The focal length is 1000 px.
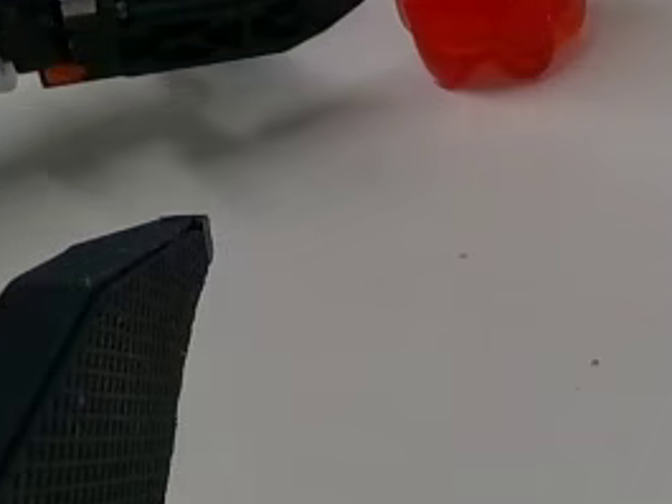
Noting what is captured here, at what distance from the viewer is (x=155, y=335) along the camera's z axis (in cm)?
9.1

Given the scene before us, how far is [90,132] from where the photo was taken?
1.169ft

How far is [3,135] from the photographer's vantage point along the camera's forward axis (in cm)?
37.3

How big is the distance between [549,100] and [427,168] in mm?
46

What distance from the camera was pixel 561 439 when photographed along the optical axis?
206mm

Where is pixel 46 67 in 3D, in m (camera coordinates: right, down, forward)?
(-0.085, -0.055, 0.300)

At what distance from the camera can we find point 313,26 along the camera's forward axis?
0.984 feet

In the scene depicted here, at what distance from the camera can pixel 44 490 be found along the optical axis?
0.226 feet

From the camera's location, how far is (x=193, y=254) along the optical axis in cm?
10.1

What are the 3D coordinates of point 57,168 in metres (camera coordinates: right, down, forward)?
(-0.093, -0.029, 0.343)

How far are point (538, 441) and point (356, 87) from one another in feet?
0.531

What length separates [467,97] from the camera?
1.018ft

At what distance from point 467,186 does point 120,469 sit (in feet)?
0.674

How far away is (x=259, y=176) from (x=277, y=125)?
1.07 inches

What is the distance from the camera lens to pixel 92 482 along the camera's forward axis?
0.076 meters

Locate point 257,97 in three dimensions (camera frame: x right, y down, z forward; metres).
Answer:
(-0.027, -0.054, 0.345)
